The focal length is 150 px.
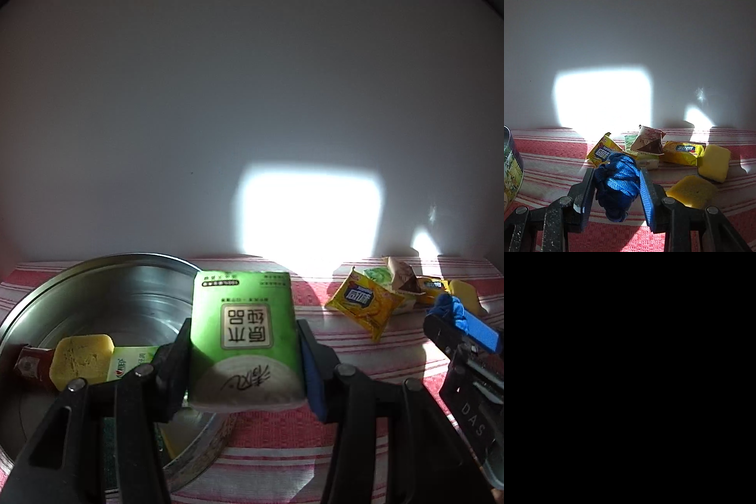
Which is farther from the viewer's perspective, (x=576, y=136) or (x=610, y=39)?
(x=576, y=136)

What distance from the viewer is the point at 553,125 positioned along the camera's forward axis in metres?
0.363

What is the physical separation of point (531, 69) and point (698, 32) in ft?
1.280

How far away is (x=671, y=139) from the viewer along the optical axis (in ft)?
1.039

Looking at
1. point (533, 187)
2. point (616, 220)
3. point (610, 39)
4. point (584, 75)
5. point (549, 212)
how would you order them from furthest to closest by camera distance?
point (584, 75)
point (610, 39)
point (533, 187)
point (616, 220)
point (549, 212)

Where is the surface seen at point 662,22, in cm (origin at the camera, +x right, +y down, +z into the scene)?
(7.2, -21.0, 24.9)

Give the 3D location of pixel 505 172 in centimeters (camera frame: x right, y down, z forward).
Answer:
(-16.7, 6.1, 14.3)

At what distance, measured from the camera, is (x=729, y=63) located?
0.921ft

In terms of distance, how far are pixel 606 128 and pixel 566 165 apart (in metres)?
0.144

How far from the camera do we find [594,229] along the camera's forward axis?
13.9cm

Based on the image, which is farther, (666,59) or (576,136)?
(576,136)

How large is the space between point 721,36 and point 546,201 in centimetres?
46.1

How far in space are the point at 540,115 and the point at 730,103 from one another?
50.6cm

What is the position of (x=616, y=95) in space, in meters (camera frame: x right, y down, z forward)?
(-0.029, -0.068, 0.327)

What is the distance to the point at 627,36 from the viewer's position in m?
0.265

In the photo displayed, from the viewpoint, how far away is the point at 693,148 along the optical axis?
9.33 inches

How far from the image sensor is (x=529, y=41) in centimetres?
25.5

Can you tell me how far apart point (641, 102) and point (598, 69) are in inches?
4.72

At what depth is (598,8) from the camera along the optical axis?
233 mm

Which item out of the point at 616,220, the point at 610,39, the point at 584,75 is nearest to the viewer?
the point at 616,220

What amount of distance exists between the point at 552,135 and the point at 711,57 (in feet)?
1.369

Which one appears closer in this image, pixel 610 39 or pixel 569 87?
pixel 610 39

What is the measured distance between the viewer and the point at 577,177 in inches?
8.44
